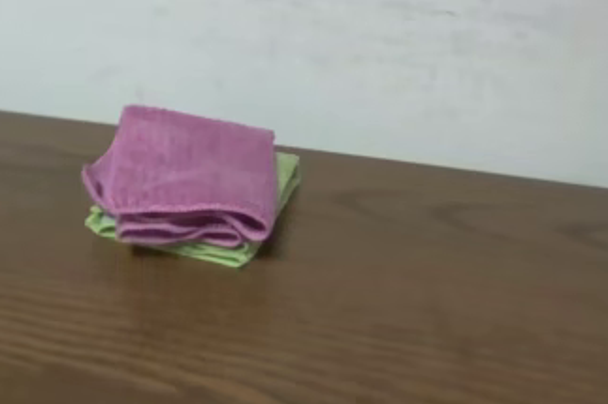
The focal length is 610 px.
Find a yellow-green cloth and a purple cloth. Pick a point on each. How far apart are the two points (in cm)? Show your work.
Yellow-green cloth: at (226, 256), depth ≈ 43.8 cm
Purple cloth: at (185, 179), depth ≈ 42.2 cm
Gap across the image ≈ 6.0 cm
Depth gap = 43.8 - 42.2 = 1.6 cm
Distance = √(gap across the image² + depth gap²) = √(6.0² + 1.6²) = 6.2 cm
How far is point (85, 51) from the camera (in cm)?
64.8
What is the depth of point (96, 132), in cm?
63.2
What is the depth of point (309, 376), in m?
0.348
